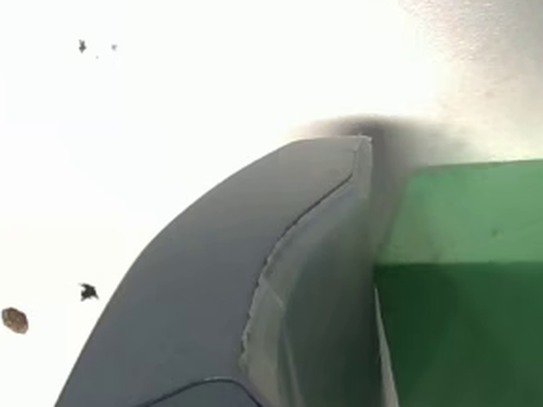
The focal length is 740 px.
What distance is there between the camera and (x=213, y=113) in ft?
0.53

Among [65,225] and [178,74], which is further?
[65,225]

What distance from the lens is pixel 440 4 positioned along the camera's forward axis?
135 millimetres

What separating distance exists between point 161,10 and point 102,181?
47 mm

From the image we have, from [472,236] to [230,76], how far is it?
0.213 ft

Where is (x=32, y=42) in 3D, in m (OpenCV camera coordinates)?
(-0.052, -0.036, 0.171)

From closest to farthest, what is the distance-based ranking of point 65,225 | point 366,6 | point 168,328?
1. point 168,328
2. point 366,6
3. point 65,225

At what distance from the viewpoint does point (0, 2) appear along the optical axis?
16.9cm

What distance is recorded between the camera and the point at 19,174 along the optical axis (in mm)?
189

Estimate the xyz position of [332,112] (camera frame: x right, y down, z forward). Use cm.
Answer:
(1.3, -1.9, 15.2)

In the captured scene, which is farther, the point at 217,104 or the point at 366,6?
the point at 217,104

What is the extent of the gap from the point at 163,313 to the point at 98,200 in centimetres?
10.3

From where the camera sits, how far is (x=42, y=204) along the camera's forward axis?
0.628ft

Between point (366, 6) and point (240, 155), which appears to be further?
point (240, 155)

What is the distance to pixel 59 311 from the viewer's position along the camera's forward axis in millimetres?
207

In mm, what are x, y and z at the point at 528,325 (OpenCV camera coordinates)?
(40, 19, 112)

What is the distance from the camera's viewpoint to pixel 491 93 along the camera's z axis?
13.9 centimetres

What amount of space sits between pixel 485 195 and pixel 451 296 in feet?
0.08

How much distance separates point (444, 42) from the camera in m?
0.14

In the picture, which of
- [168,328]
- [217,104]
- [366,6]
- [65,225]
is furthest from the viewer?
[65,225]

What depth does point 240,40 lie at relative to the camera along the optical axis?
0.500 feet

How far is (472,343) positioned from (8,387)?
0.16 metres

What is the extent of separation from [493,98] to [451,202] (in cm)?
2.4
